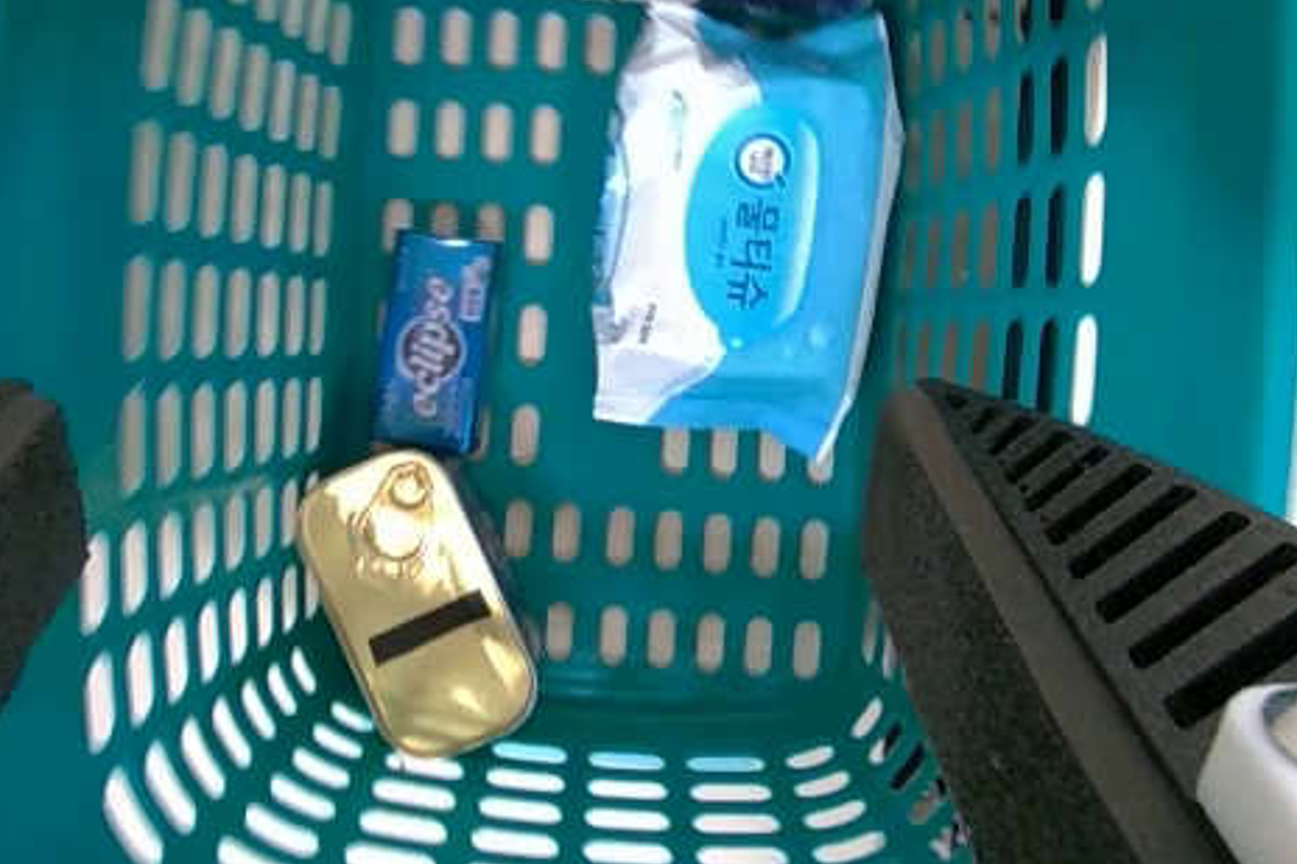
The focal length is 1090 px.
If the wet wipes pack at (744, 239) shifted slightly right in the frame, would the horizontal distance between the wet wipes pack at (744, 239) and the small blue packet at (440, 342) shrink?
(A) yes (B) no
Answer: B
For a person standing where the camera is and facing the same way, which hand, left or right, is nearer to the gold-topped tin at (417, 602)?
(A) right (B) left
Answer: B
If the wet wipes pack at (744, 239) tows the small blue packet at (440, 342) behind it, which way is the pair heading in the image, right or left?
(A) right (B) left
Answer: A
